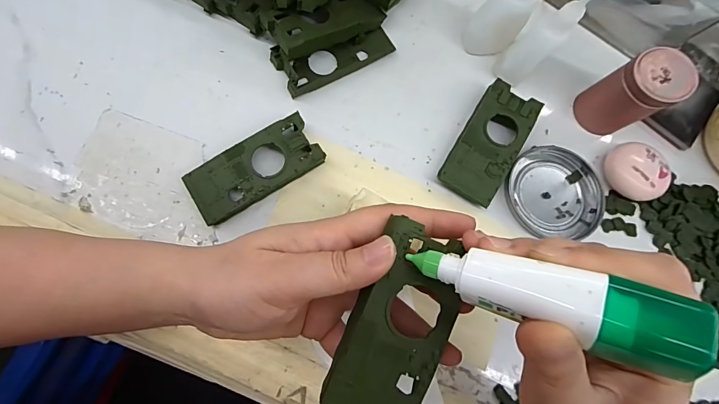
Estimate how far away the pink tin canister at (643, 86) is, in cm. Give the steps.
Edges: (575, 120), (692, 62)
Actual size ≈ 10.7 cm
Size in pixels = sqrt((692 - 575)^2 + (120 - 62)^2) = 131 px
Focal length ≈ 380 px
Distance from the camera = focal length * actual size / size in pixels = 380 * 10.7 / 131 = 31.0 cm
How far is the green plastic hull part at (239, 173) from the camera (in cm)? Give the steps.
Edges: (201, 215), (318, 145)
Actual size ≈ 10.9 cm
Size in pixels = sqrt((318 - 201)^2 + (215 - 145)^2) = 136 px
Distance from the camera = focal length * actual size / size in pixels = 380 * 10.9 / 136 = 30.5 cm
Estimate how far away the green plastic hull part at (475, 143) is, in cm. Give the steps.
Edges: (518, 95), (460, 196)
Actual size ≈ 9.7 cm
Size in pixels = sqrt((518 - 460)^2 + (196 - 95)^2) = 116 px
Distance from the camera = focal length * actual size / size in pixels = 380 * 9.7 / 116 = 31.8 cm
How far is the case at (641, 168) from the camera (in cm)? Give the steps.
Edges: (602, 173), (672, 174)
Actual size ≈ 5.9 cm
Size in pixels = sqrt((672 - 602)^2 + (174 - 173)^2) = 70 px
Distance from the camera = focal length * actual size / size in pixels = 380 * 5.9 / 70 = 32.0 cm
